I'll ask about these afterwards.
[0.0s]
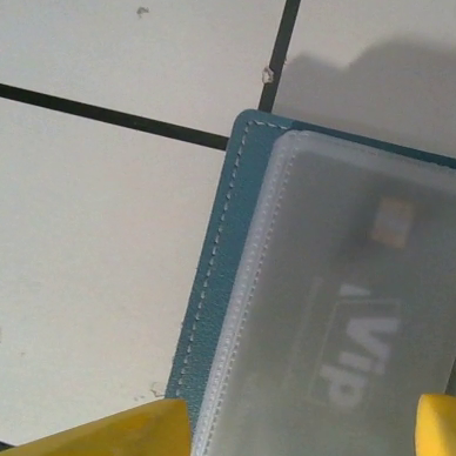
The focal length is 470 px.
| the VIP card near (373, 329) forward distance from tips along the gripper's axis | 1.0 inches |
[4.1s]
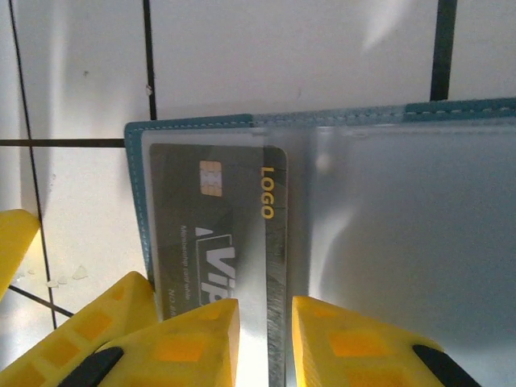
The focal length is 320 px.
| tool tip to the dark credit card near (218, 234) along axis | 0.8 inches |
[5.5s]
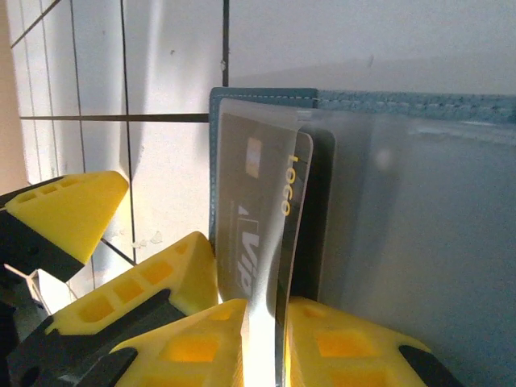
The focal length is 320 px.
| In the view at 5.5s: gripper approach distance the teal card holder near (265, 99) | 1.7 inches |
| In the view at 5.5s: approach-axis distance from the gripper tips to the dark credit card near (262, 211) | 0.6 inches |
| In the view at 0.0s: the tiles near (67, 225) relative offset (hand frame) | left by 2.6 inches; up by 0.8 inches; forward by 2.1 inches |
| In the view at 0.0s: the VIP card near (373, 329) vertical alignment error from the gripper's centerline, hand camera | up by 0.2 inches |
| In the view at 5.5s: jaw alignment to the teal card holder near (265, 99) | right by 0.0 inches; up by 2.1 inches |
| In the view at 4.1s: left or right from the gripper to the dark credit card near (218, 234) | left |
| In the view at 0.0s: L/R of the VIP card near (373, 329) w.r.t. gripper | right |
